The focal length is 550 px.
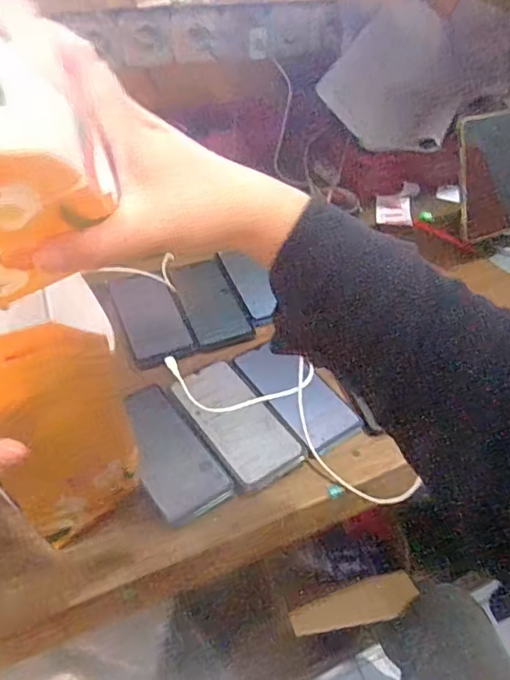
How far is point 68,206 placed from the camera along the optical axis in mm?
259

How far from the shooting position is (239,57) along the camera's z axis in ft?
2.855

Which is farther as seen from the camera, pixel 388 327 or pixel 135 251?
pixel 388 327

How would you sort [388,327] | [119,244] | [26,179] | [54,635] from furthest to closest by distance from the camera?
[54,635] > [388,327] > [119,244] > [26,179]

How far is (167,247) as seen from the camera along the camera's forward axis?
0.284 m

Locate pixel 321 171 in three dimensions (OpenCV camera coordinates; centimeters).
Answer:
(11.5, -27.9, 89.9)

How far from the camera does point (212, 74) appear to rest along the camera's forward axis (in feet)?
2.870

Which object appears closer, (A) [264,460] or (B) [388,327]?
(B) [388,327]

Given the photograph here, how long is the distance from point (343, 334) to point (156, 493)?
0.790ft

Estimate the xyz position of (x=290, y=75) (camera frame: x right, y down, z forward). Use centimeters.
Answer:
(6.1, -41.7, 86.9)

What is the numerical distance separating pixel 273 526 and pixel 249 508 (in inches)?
8.20

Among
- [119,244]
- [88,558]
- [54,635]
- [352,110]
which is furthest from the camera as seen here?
[352,110]

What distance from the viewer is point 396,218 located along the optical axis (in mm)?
859

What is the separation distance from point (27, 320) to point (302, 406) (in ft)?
0.930

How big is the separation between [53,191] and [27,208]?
0.014 m

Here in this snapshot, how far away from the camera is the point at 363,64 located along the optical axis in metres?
0.843

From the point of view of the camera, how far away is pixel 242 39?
852 mm

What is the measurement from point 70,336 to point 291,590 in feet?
2.361

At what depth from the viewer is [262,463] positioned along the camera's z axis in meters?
0.552

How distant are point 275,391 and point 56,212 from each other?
0.383 m

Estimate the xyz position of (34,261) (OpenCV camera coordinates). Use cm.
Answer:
(-10.7, -3.9, 28.5)

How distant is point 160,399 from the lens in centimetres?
60.3

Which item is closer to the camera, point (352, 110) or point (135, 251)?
point (135, 251)
